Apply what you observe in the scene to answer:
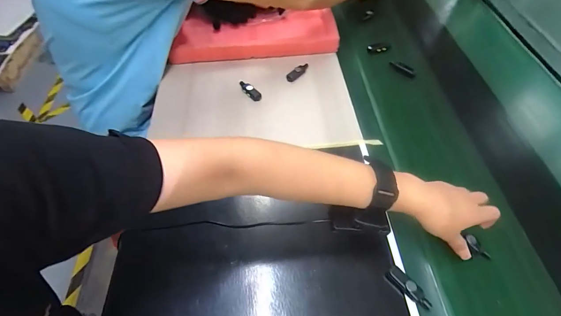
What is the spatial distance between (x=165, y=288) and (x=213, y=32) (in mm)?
574

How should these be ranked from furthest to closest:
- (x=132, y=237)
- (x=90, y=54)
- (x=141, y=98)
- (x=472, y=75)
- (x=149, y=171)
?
(x=472, y=75), (x=141, y=98), (x=90, y=54), (x=132, y=237), (x=149, y=171)

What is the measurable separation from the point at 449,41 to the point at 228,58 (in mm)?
783

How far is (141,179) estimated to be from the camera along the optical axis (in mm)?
243

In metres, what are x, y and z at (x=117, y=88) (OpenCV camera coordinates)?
(-0.326, -0.138, 0.613)

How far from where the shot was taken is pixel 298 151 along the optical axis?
319mm

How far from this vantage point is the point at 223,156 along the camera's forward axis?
0.28 meters

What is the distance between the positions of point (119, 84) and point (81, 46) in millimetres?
88

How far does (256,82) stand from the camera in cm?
61.6

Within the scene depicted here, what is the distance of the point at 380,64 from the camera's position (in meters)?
0.68

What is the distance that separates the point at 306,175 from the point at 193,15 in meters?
0.60

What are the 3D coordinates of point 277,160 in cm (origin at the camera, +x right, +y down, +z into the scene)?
(-0.3, 0.3, 30.8)

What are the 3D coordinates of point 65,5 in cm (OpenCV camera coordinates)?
(-34.3, -24.2, 48.8)

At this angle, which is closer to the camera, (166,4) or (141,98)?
(166,4)

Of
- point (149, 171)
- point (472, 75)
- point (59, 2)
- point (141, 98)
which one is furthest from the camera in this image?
point (472, 75)

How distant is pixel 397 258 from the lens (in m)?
0.38

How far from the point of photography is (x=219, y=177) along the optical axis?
11.30 inches

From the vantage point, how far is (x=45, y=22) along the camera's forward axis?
528mm

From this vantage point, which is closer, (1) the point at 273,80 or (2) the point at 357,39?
(1) the point at 273,80

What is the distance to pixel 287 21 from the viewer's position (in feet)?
2.37

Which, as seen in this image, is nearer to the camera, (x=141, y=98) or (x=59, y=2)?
(x=59, y=2)

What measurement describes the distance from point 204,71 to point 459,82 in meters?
0.99

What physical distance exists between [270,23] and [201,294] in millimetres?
593
